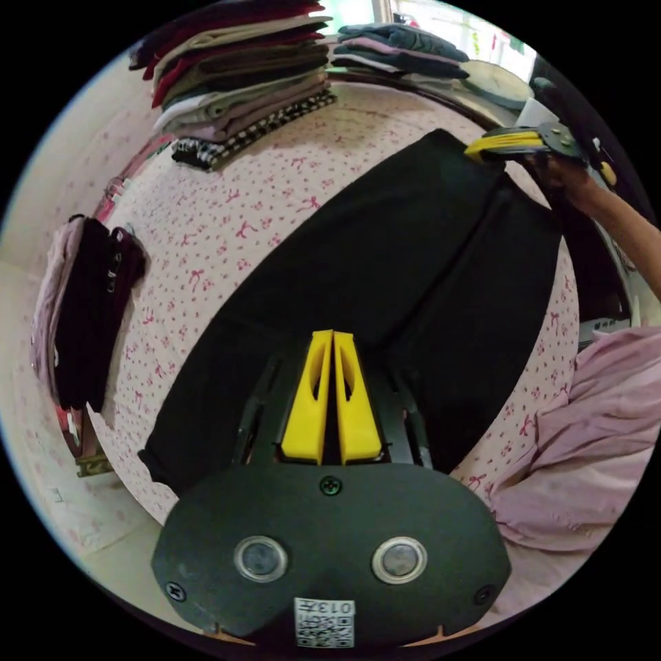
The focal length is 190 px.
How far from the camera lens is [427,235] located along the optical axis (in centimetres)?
18.3

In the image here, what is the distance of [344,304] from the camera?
0.19 meters

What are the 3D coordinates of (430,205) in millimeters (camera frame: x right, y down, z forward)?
(120, -158, 187)

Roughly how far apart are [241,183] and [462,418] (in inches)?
17.74

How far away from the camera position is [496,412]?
15.6 centimetres

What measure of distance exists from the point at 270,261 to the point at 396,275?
0.14 m

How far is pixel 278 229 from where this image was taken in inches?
8.60

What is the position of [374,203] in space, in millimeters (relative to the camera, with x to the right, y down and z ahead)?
(50, -156, 196)

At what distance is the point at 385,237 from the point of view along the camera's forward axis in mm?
190

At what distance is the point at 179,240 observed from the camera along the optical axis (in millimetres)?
245

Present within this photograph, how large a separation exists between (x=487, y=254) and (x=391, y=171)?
165 millimetres

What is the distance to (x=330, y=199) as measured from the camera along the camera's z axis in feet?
0.68

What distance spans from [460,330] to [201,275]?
1.067 ft

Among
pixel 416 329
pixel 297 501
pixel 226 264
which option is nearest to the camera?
pixel 297 501

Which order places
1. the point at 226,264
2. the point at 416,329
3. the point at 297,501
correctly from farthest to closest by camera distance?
the point at 226,264, the point at 416,329, the point at 297,501

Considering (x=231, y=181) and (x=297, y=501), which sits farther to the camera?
(x=231, y=181)

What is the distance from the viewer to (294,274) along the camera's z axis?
197 mm

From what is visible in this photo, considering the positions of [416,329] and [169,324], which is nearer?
[416,329]

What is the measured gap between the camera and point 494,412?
0.511ft

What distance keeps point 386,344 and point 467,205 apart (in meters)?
0.22

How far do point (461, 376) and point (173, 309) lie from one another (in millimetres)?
374

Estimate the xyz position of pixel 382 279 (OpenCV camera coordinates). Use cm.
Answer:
(5.0, -5.5, 18.4)
